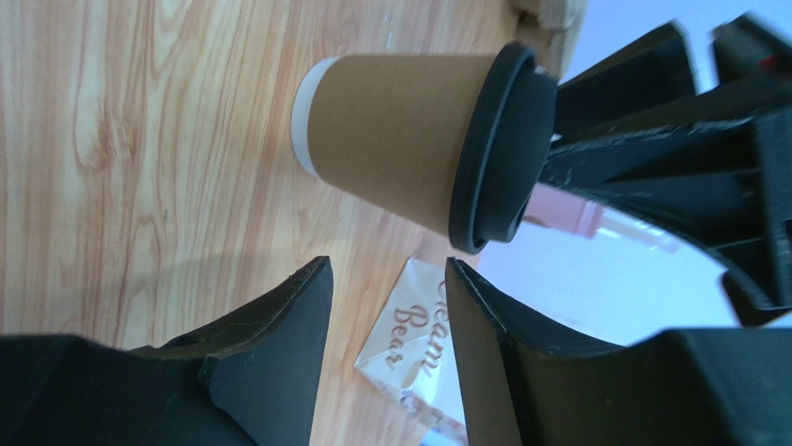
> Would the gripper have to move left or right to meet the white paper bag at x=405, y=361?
right
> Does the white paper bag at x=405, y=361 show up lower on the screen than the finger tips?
yes
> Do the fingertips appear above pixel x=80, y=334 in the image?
yes
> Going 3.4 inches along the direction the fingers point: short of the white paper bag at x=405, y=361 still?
no
